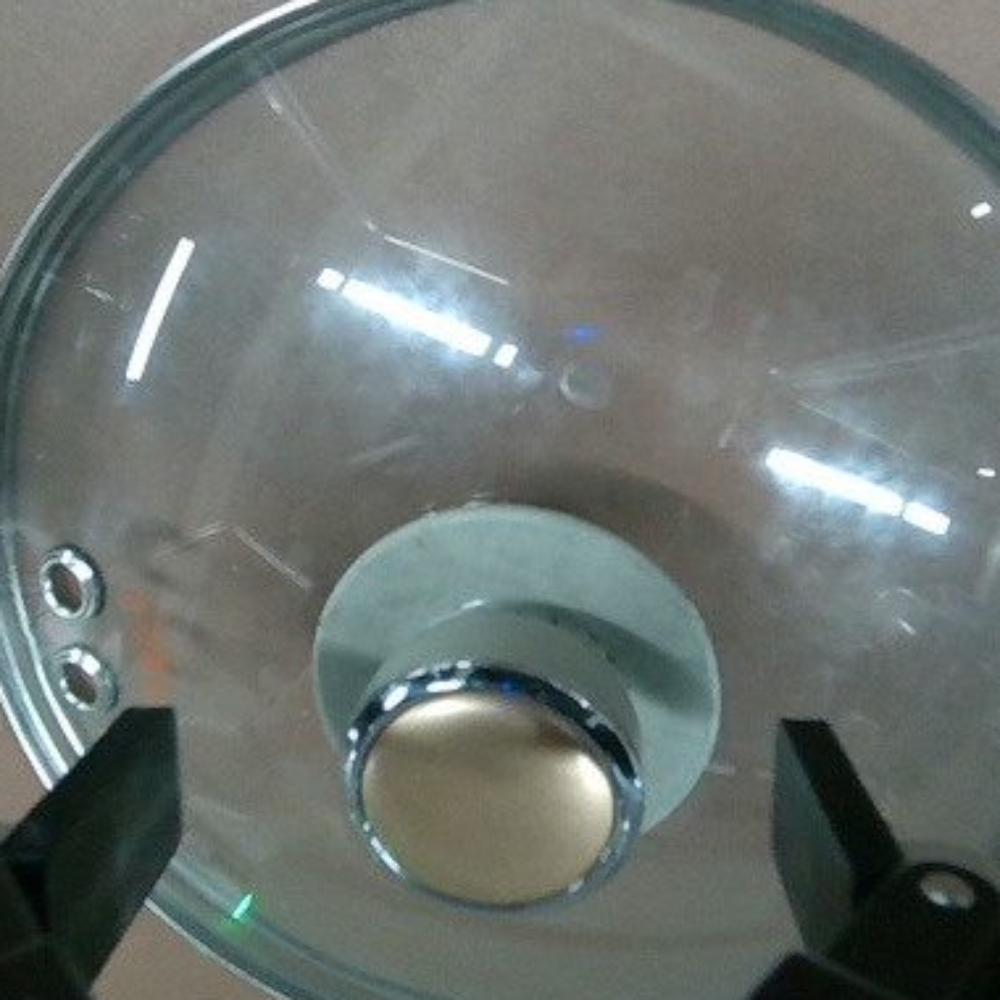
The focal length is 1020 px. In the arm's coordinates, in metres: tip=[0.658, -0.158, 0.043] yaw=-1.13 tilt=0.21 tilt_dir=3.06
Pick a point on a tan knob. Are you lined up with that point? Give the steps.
Tan knob: at (496, 785)
Going straight down, the gripper lands at: (478, 773)
Error right in the image ≈ 0.005 m
Error up in the image ≈ 0.009 m
Image right, in the arm's axes = (cos(yaw), sin(yaw)) = (cos(-1.13), sin(-1.13)) = (0.427, -0.904)
Image up, in the arm's axes = (-sin(yaw), cos(yaw)) = (0.904, 0.427)
Move = error right * image right + error up * image up = 0.005 * (0.427, -0.904) + 0.009 * (0.904, 0.427) = (0.010, -0.001) m
Target = tip + move = (0.658, -0.158) + (0.010, -0.001) = (0.668, -0.159) m
Distance to move = sqrt(0.010^2 + (-0.001)^2) = 0.010 m
Lined up (within 0.02 m)? 0.010 < 0.02, so yes
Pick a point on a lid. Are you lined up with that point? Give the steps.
Lid: at (588, 327)
Going straight down, the gripper lands at: (478, 773)
Error right in the image ≈ 0.016 m
Error up in the image ≈ 0.063 m
Image right, in the arm's axes = (cos(yaw), sin(yaw)) = (cos(-1.13), sin(-1.13)) = (0.427, -0.904)
Image up, in the arm's axes = (-sin(yaw), cos(yaw)) = (0.904, 0.427)
Move = error right * image right + error up * image up = 0.016 * (0.427, -0.904) + 0.063 * (0.904, 0.427) = (0.064, 0.012) m
Target = tip + move = (0.658, -0.158) + (0.064, 0.012) = (0.722, -0.146) m
Distance to move = sqrt(0.064^2 + 0.012^2) = 0.065 m
Lined up (within 0.02 m)? 0.065 >= 0.02, so no
